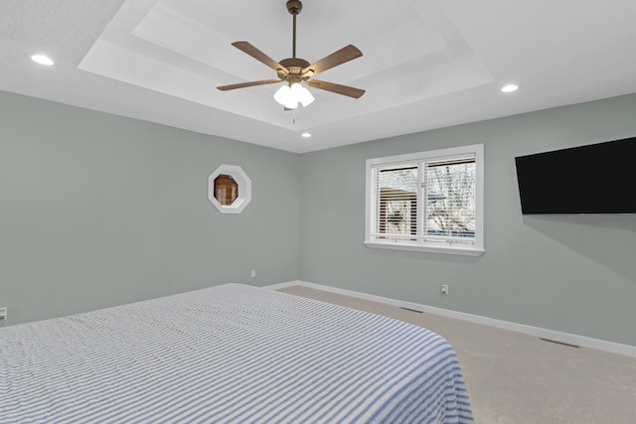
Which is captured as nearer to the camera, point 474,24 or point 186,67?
point 474,24

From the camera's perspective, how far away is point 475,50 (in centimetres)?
229

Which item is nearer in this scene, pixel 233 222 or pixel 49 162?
pixel 49 162

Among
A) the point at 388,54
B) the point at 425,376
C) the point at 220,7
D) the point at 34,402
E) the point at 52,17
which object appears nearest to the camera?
the point at 34,402

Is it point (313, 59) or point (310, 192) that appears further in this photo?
point (310, 192)

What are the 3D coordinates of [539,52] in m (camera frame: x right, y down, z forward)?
(1.56, -1.13, 2.26)

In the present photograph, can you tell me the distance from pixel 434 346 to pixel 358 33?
2.54 meters

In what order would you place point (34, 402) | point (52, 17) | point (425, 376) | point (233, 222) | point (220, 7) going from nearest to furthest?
point (34, 402)
point (425, 376)
point (52, 17)
point (220, 7)
point (233, 222)

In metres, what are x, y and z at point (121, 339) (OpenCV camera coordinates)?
(-0.93, 0.60, 1.51)

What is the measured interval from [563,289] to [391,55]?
113 inches

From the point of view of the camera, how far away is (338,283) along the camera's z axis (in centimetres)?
509

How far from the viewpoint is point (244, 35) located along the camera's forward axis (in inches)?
110

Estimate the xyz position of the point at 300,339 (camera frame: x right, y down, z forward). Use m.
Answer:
(-0.08, 0.60, 1.52)

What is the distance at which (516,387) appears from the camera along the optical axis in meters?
2.32

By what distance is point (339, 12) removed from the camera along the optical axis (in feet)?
8.20

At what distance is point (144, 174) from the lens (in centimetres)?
385

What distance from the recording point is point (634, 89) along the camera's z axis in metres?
2.85

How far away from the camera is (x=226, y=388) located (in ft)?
3.51

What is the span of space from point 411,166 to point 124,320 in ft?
12.2

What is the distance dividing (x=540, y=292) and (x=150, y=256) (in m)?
4.39

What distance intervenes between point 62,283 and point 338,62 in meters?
3.45

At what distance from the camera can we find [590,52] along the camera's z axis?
2.24 m

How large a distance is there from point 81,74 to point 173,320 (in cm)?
224
